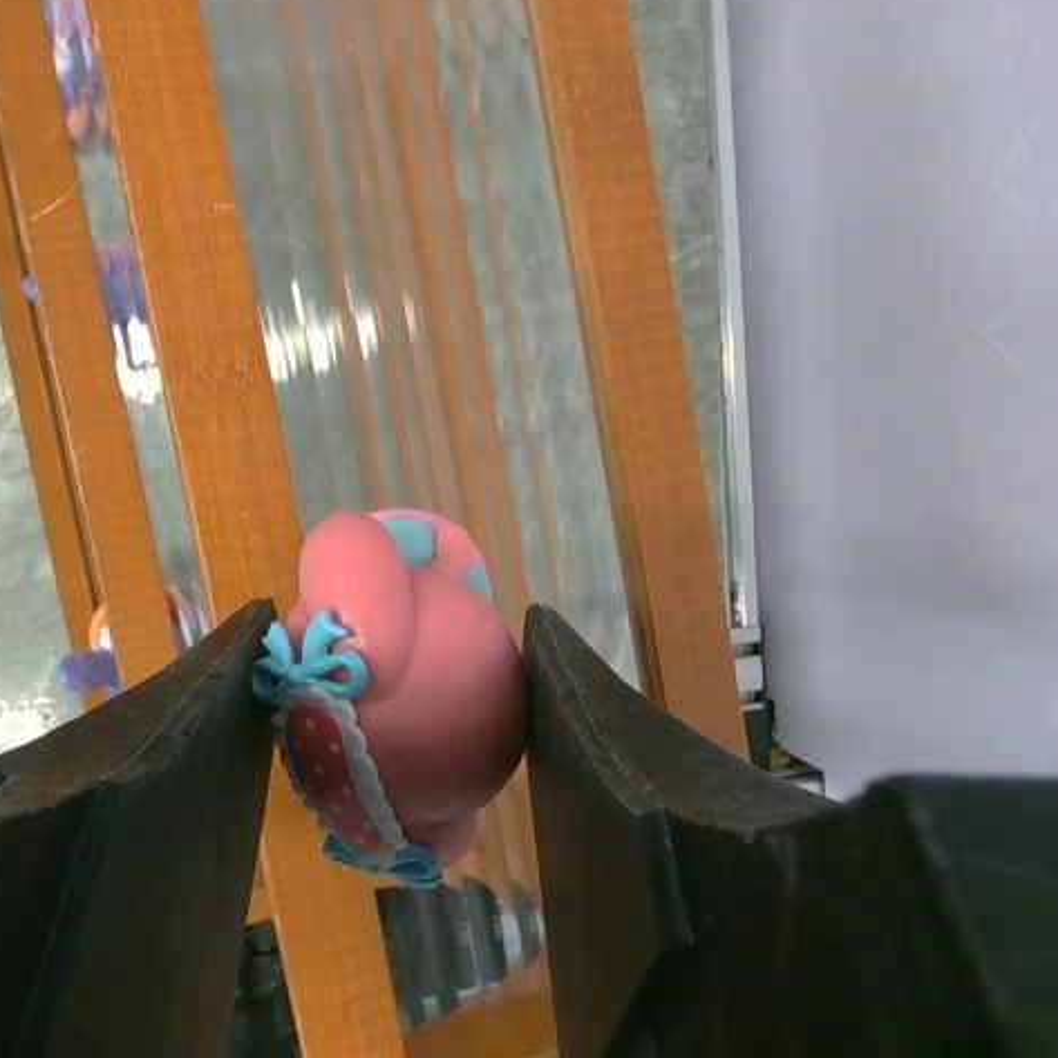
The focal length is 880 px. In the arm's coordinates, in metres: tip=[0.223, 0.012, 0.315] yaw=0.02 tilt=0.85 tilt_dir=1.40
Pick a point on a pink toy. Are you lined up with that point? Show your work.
Pink toy: pixel (401, 712)
Going straight down, the gripper lands at: (399, 625)
Offset right in the picture: about -0.004 m
Offset up in the picture: about -0.007 m
Picture right, in the arm's axes = (cos(yaw), sin(yaw)) = (cos(0.02), sin(0.02)) = (1.000, 0.020)
Picture up, in the arm's axes = (-sin(yaw), cos(yaw)) = (-0.020, 1.000)
Move = offset right * picture right + offset up * picture up = -0.004 * (1.000, 0.020) + (-0.007) * (-0.020, 1.000) = (-0.004, -0.007) m
Target = tip + move = (0.223, 0.012) + (-0.004, -0.007) = (0.219, 0.005) m
Length of the move = sqrt((-0.004)^2 + (-0.007)^2) = 0.008 m
Lined up (within 0.02 m)? 0.008 < 0.02, so yes
